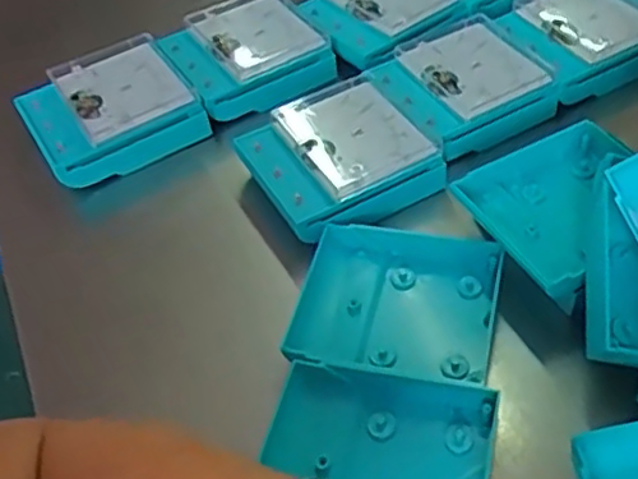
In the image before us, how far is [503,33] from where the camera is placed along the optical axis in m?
0.584

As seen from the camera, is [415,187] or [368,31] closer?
[415,187]

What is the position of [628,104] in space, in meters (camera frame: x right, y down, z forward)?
(0.252, -0.110, 0.589)

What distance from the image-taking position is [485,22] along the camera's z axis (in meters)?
0.592

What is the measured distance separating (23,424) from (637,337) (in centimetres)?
30.4

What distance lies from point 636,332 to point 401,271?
148 millimetres

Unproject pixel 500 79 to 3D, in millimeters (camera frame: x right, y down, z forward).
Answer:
(133, -117, 537)

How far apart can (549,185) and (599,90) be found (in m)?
0.136

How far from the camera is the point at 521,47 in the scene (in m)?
0.565

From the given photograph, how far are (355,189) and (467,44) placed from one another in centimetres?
17.5

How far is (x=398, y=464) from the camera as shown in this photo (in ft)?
1.315

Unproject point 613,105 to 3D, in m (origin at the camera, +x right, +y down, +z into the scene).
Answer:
(0.238, -0.109, 0.586)

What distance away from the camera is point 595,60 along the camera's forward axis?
549 mm

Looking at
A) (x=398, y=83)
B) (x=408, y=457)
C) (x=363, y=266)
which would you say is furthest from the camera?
(x=398, y=83)

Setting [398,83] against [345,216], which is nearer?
[345,216]

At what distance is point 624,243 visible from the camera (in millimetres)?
403

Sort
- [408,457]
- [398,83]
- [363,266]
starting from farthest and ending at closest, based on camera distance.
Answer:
[398,83], [363,266], [408,457]

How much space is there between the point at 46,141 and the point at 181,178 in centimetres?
9.7

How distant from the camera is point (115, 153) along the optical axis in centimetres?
55.0

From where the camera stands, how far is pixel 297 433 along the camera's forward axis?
413 millimetres

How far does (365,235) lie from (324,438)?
13.8 centimetres

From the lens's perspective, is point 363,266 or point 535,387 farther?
point 363,266

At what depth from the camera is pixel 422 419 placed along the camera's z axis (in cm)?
40.6
